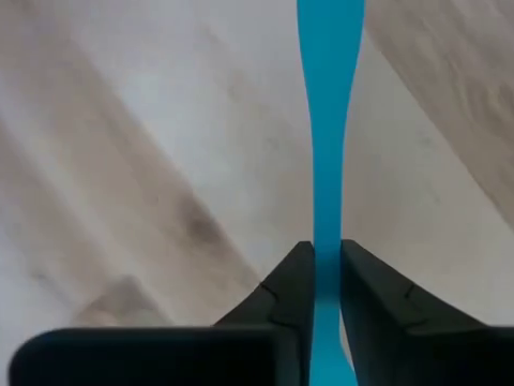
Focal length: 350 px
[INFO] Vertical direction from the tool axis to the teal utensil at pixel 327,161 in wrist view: up
